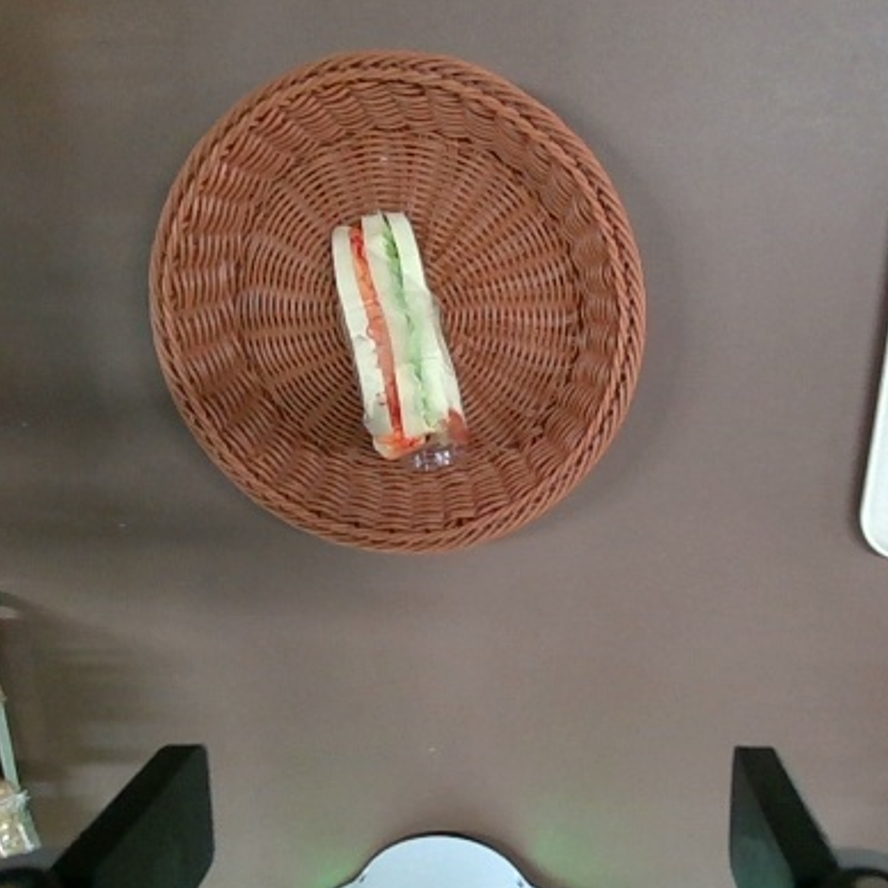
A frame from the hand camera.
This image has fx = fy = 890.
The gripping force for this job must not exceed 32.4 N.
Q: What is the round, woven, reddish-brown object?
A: It is a wicker basket.
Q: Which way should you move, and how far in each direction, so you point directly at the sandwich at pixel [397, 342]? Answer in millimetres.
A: left: 67 mm, up: 71 mm
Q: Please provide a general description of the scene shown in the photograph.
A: A wrapped sandwich rests in a round, reddish-brown wicker basket on a plain brownish-grey surface, viewed from above. Two dark gripper fingers appear at the lower corners, with a pale rounded object between them at the bottom edge. Parts of other objects are visible at the left and right edges.
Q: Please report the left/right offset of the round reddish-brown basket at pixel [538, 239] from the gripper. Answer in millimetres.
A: right: 11 mm
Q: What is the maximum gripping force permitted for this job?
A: The maximum permitted gripping force is 32.4 N.
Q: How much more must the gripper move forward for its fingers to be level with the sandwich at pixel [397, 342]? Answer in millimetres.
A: 343 mm
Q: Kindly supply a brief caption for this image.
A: Wrapped sandwich in a wicker basket
